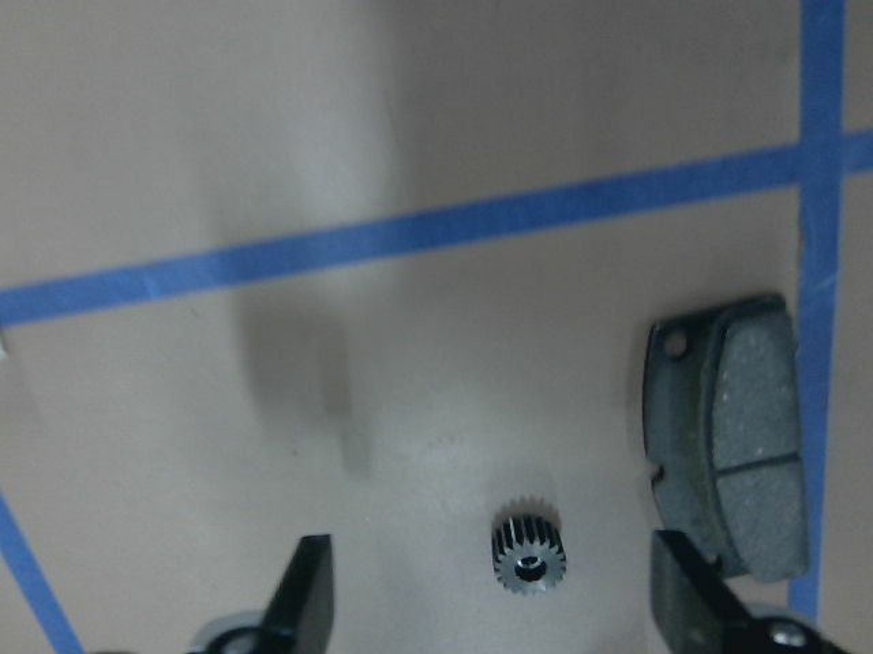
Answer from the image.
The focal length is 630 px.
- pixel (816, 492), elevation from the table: 0.00 meters
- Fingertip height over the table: 0.03 meters
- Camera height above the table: 0.16 meters
